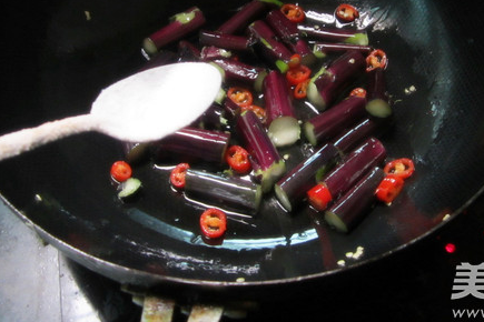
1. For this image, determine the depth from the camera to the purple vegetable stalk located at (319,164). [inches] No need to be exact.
roughly 17 in
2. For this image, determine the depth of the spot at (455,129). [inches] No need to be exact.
roughly 18 in
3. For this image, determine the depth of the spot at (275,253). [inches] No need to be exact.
roughly 16 in
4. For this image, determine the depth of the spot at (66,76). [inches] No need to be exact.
roughly 19 in
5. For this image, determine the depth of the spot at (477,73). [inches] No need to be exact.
roughly 18 in
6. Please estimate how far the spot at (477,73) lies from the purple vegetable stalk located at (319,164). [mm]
roughly 111 mm
